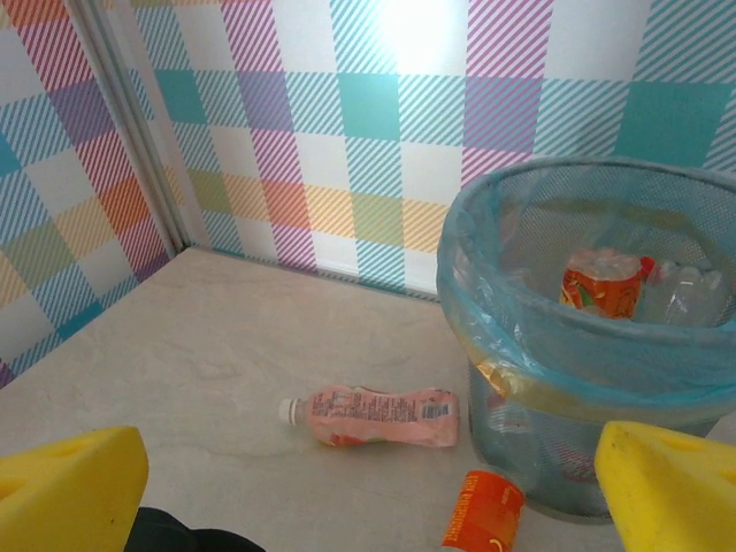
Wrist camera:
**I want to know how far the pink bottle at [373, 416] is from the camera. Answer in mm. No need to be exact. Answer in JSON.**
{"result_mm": 501}

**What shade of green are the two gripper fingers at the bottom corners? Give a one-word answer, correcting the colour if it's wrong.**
Yellow

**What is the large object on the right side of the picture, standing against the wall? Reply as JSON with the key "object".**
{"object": "mesh trash bin with a blue plastic liner"}

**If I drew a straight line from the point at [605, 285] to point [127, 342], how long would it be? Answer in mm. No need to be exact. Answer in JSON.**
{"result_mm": 681}

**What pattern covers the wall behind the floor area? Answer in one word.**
Checkered

